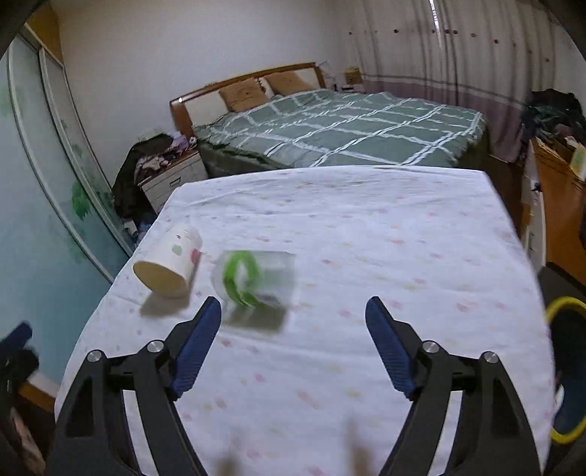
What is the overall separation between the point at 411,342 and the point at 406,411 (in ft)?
0.376

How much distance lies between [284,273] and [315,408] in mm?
123

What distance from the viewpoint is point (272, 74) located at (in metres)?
2.141

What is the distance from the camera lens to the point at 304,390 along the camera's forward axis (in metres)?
0.159

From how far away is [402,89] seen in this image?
2.308 metres

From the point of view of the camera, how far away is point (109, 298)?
284 millimetres

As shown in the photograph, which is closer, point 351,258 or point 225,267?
point 225,267

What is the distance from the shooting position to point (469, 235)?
0.769ft

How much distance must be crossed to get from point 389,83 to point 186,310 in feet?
11.008

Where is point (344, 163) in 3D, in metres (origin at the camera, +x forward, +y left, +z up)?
(0.825, -0.195, 0.281)

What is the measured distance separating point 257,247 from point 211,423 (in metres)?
0.219

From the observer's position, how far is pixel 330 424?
13.3cm

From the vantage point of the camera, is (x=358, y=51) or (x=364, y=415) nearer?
(x=364, y=415)

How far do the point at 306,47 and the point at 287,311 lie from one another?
3.270 metres

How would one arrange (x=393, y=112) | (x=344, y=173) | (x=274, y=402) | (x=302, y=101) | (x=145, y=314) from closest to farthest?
1. (x=274, y=402)
2. (x=145, y=314)
3. (x=344, y=173)
4. (x=393, y=112)
5. (x=302, y=101)

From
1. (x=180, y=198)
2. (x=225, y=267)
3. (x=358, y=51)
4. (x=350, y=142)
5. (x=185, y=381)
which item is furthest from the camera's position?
(x=358, y=51)

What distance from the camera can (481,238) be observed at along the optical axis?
22.5cm

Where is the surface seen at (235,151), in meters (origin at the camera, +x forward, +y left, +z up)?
(1.361, 0.363, 0.547)

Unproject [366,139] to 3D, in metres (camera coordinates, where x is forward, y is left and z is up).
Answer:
(0.987, -0.351, 0.469)

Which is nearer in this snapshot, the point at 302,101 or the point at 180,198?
the point at 180,198

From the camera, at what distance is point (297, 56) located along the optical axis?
2.260 metres

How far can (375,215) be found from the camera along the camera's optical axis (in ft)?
0.987

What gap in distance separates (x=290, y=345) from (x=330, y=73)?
3466mm
